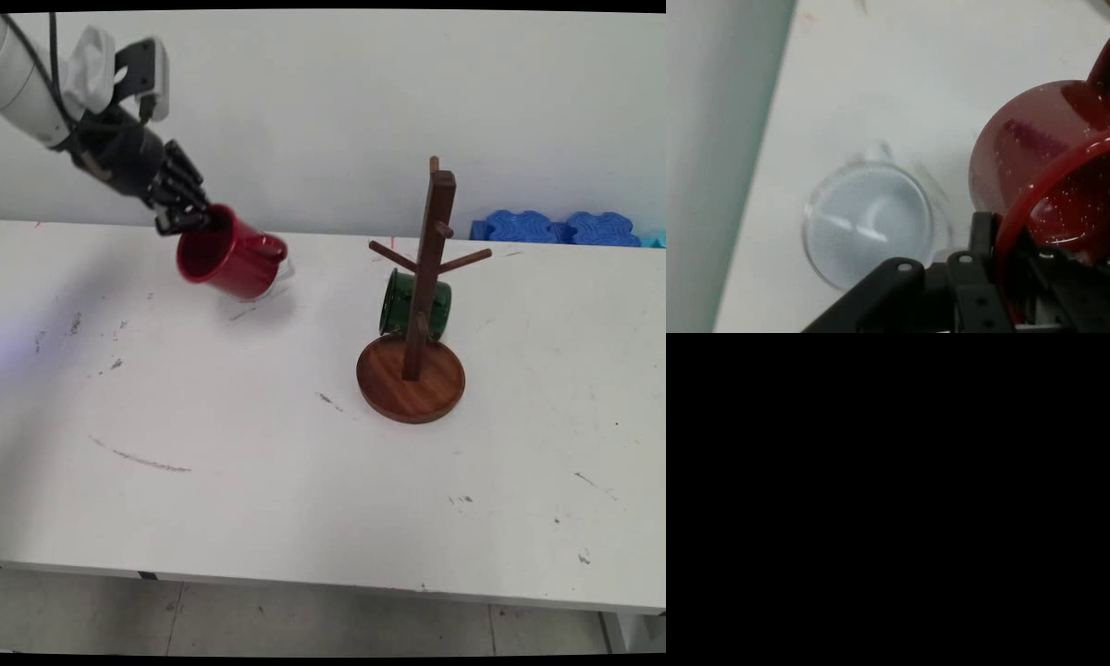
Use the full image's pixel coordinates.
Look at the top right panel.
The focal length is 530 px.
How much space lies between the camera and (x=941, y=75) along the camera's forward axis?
1.388 ft

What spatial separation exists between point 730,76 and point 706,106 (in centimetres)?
5.7

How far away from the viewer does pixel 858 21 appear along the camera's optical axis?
46.1 centimetres

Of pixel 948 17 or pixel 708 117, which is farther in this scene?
pixel 708 117

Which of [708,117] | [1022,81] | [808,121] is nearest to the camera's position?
[1022,81]

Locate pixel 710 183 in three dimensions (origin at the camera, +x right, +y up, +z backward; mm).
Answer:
(-176, -17, -542)

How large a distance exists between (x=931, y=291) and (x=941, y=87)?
0.297 m

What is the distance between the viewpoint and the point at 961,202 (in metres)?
0.388

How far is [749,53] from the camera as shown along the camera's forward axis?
2.228 feet

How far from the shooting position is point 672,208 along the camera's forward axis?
1.639 ft

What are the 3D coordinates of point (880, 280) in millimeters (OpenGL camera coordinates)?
(-2, -30, -138)

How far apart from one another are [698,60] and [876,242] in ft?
1.059

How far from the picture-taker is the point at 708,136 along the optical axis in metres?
0.584

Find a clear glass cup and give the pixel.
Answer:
(867, 224)

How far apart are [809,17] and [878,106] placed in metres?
0.111

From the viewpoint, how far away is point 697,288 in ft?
1.554

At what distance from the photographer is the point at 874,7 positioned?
0.460 metres
